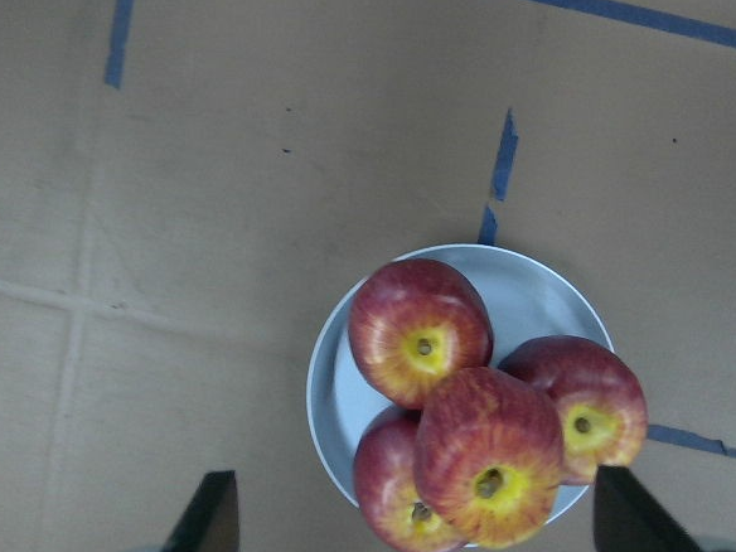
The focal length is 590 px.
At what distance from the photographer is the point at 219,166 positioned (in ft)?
1.12

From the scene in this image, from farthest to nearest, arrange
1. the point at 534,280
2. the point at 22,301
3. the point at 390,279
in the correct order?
the point at 22,301, the point at 534,280, the point at 390,279

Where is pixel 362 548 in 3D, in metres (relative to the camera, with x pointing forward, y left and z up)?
(0.371, 0.004, -0.173)

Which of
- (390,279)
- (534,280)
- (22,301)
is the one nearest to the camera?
(390,279)

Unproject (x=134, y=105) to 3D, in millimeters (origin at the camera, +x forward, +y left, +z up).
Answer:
(340, 136, 99)

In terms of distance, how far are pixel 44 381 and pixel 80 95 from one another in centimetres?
17.5

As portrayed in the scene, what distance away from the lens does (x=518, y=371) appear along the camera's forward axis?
29.9cm

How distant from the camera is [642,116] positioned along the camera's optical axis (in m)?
0.33

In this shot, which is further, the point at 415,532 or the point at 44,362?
the point at 44,362

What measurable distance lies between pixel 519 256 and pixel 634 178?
0.09 metres

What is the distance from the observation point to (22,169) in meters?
0.35

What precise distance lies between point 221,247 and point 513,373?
182 millimetres

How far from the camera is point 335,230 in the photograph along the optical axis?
1.134ft

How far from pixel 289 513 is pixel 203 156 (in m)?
0.23

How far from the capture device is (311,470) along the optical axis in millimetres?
365

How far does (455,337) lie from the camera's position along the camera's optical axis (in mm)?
283

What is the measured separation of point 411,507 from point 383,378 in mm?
70

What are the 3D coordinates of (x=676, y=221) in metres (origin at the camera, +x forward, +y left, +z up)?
(0.340, -0.179, 0.032)

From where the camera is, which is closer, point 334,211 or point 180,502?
point 334,211

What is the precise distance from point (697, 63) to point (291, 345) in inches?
11.21

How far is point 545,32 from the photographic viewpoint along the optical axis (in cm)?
32.8

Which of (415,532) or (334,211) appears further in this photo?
(334,211)

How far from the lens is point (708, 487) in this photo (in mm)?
361
